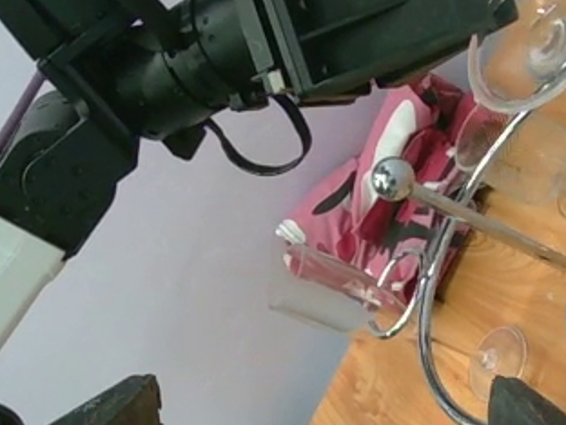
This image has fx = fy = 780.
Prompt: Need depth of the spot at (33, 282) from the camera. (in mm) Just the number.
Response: 445

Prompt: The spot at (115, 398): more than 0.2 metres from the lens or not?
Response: No

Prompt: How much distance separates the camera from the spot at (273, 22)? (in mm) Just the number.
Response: 351

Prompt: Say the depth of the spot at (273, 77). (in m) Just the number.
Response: 0.349

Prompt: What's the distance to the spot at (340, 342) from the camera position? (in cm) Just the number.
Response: 97.1

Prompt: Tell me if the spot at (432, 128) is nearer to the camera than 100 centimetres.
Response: Yes

